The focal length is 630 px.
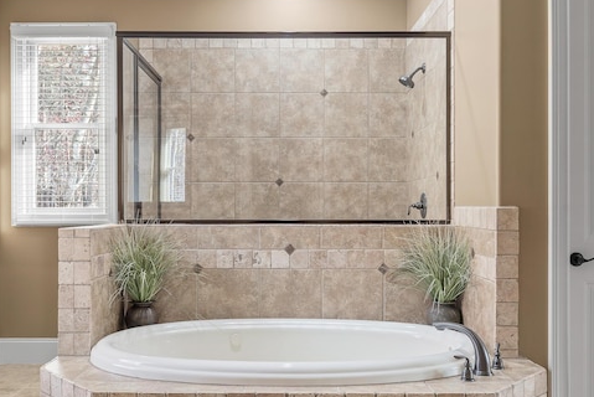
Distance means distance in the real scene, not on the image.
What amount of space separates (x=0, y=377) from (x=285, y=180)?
2.18 metres

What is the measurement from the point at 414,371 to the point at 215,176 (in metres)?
1.51

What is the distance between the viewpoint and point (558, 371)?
2.46m

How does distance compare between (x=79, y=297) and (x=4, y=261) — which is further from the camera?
(x=4, y=261)

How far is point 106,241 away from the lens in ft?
9.26

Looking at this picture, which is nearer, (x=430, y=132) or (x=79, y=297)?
(x=79, y=297)

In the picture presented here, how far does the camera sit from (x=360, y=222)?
315 centimetres

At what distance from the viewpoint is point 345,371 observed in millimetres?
2118

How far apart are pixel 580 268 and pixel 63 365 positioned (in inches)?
80.0

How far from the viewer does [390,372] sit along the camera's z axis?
84.0 inches

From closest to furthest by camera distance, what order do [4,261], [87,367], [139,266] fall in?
1. [87,367]
2. [139,266]
3. [4,261]

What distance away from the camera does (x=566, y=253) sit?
249 cm

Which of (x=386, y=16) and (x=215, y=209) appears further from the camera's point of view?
(x=386, y=16)

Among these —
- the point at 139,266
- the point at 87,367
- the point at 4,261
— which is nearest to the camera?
the point at 87,367

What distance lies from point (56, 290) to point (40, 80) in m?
1.42

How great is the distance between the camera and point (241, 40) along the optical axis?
126 inches

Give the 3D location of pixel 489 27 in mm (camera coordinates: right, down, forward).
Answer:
(797, -707, 2660)

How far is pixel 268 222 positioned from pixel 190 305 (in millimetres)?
565

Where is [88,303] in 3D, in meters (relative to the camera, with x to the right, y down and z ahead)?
(-0.86, 0.43, 2.60)

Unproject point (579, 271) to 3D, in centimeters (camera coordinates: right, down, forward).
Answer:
(111, 28, 250)

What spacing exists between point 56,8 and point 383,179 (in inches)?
101

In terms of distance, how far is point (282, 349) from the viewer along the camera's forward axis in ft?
9.65

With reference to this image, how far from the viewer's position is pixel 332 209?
3.21 m
